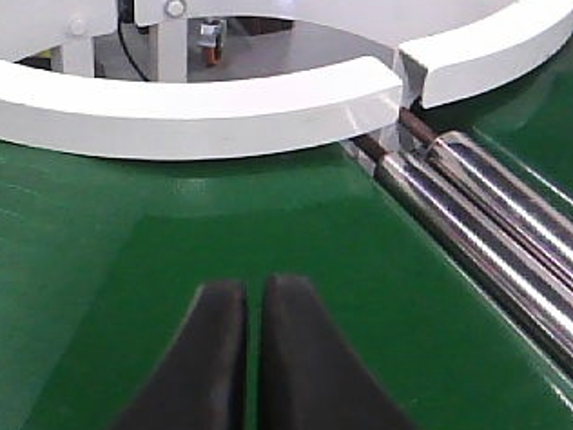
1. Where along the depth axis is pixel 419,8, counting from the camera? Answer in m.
~0.987 m
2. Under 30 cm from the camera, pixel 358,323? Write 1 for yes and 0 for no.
0
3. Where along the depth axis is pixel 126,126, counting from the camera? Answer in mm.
~530 mm
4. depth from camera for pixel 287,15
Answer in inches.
~42.6 in
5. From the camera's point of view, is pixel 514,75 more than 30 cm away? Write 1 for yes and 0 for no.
1
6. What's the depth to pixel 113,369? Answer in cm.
~43.0 cm
